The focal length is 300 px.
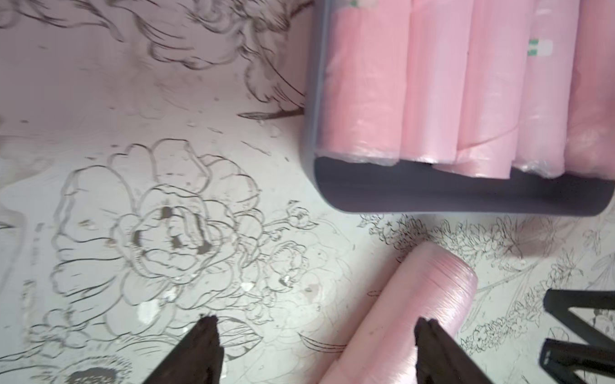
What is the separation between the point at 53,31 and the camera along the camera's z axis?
145 millimetres

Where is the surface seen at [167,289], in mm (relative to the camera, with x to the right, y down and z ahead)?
(-79, 51, 184)

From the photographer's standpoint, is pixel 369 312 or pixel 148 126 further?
pixel 369 312

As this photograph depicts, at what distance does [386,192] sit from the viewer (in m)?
0.21

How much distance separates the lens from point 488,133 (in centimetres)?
17.9

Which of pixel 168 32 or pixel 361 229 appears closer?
pixel 168 32

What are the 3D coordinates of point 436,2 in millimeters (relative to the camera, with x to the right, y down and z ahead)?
(69, -96, 153)

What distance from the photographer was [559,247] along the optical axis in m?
0.29

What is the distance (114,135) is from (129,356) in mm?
116

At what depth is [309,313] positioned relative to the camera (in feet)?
0.71

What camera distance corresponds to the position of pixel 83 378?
0.18 meters

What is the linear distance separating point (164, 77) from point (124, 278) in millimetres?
104

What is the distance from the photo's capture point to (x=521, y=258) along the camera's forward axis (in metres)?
0.28

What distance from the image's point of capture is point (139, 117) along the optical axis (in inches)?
6.42

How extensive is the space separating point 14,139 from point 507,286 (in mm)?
359

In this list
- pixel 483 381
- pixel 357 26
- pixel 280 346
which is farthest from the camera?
pixel 280 346

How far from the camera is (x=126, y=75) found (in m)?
0.16

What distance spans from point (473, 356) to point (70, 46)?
0.35 meters

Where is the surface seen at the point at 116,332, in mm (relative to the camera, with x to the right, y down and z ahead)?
(-104, 72, 180)

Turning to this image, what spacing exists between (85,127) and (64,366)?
0.390 ft

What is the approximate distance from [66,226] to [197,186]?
0.06m

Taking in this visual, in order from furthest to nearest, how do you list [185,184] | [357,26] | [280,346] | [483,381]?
[280,346]
[185,184]
[357,26]
[483,381]

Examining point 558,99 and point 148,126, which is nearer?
point 148,126
